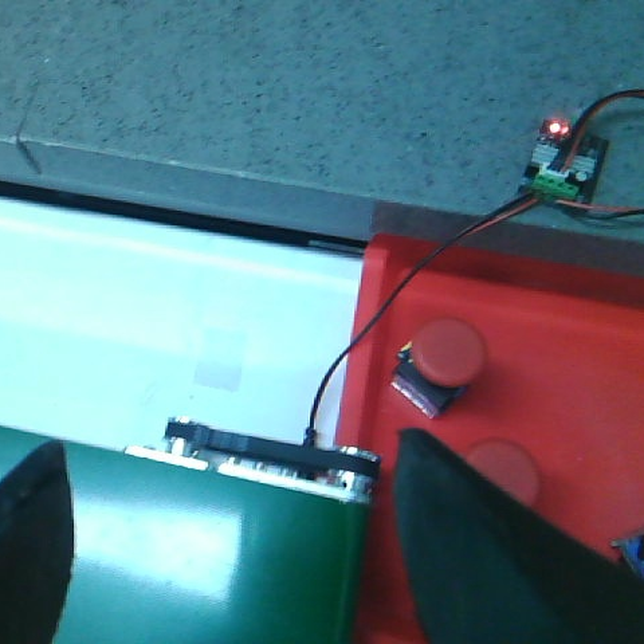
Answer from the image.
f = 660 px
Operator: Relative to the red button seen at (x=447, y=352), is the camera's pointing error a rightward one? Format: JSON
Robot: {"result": "no"}
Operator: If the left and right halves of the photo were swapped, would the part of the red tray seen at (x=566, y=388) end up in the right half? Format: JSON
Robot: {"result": "no"}
